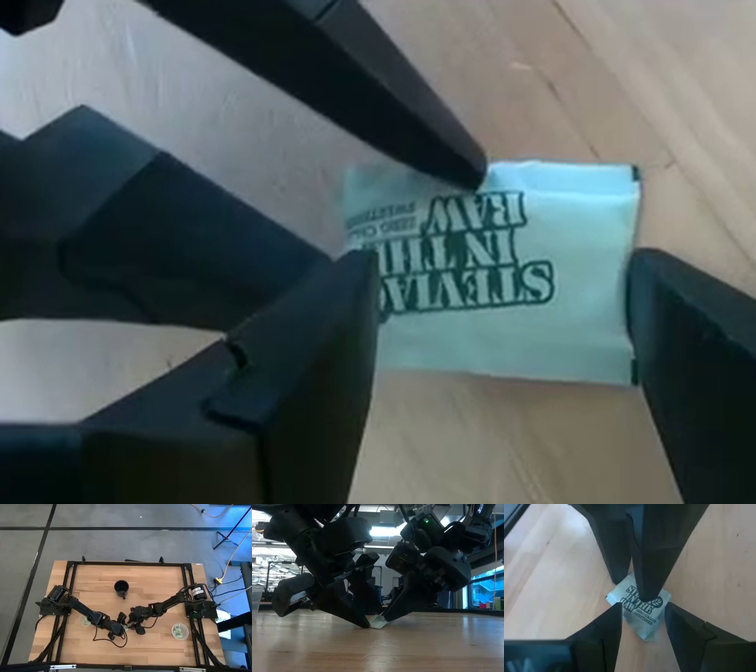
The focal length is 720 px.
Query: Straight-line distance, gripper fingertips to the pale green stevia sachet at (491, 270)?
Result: 0.2 inches
